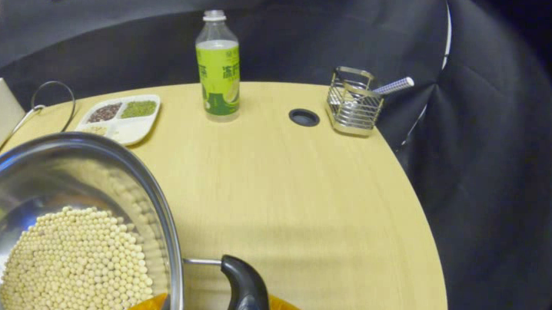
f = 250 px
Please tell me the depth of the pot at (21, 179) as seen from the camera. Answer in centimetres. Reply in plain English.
Roughly 14 cm from the viewpoint.
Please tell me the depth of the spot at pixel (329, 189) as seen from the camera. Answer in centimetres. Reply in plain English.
Roughly 34 cm from the viewpoint.
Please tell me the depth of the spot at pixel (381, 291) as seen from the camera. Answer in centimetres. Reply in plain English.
Roughly 23 cm from the viewpoint.
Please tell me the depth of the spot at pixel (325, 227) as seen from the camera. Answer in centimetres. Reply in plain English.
Roughly 29 cm from the viewpoint.
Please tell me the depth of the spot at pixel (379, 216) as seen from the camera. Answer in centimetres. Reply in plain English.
Roughly 31 cm from the viewpoint.
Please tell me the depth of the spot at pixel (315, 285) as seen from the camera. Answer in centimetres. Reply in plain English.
Roughly 23 cm from the viewpoint.
